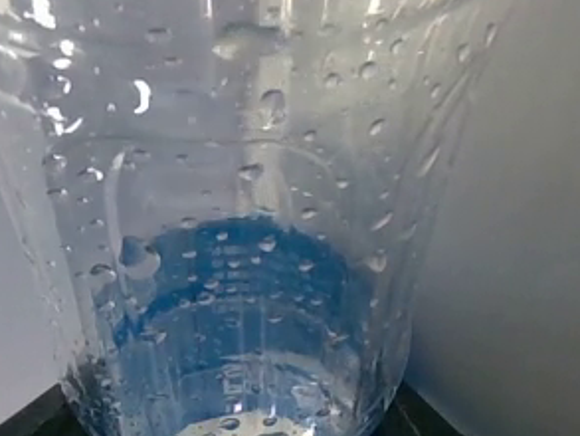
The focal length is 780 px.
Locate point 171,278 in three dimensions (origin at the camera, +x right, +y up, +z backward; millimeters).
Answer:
(-16, -8, -105)

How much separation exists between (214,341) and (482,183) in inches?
1.64

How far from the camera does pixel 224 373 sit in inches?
4.25

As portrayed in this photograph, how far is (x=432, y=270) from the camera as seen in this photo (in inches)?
4.26

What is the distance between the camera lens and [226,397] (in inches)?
4.28

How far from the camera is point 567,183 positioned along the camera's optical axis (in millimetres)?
82

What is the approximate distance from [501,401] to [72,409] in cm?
6.3

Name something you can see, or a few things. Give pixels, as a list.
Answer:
- labelled bottle (234, 213)

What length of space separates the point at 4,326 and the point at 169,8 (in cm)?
10.7

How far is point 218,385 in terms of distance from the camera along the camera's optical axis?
4.27 inches

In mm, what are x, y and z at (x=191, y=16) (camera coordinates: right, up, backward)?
(-13, 27, -106)

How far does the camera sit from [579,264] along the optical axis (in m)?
0.084

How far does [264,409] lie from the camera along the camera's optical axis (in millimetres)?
109

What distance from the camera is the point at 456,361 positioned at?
0.362 ft
